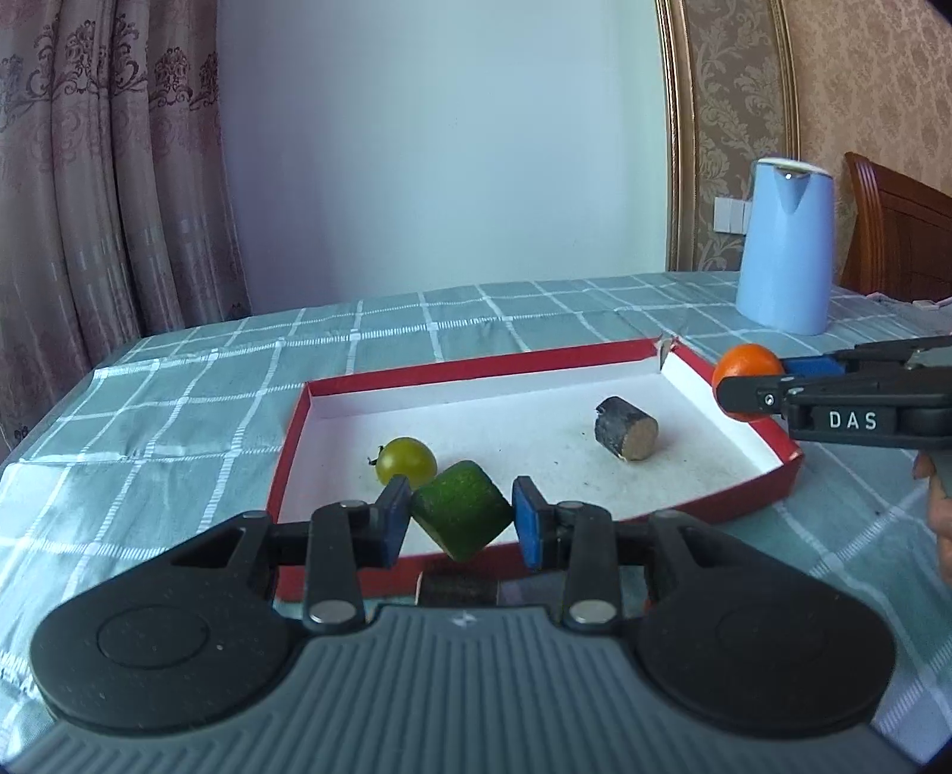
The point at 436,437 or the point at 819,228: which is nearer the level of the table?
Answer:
It's the point at 436,437.
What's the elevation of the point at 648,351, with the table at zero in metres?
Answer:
Its height is 0.024 meters.
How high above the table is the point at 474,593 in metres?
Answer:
It's 0.031 meters up.
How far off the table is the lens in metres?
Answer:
The camera is at 0.184 meters.
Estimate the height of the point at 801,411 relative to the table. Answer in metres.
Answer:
Its height is 0.105 meters.
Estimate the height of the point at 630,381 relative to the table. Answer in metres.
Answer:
It's 0.000 meters up.
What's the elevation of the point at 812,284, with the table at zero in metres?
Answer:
It's 0.068 meters up.
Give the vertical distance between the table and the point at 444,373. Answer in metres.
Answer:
Its height is 0.026 meters.
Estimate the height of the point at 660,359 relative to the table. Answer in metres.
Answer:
It's 0.016 meters up.
